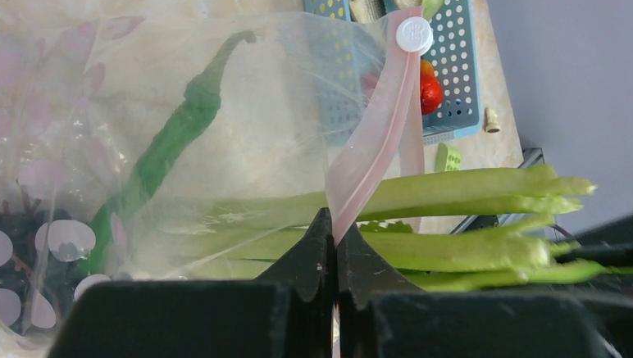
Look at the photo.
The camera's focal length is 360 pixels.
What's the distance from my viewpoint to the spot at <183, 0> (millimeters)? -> roughly 339 mm
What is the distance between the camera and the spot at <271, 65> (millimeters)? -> roughly 374 mm
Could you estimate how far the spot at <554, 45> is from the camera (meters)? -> roughly 0.604 m
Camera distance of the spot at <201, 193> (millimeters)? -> roughly 335 mm
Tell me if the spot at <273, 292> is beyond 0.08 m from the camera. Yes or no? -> no
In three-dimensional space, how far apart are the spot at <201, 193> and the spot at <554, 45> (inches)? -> roughly 25.5 in
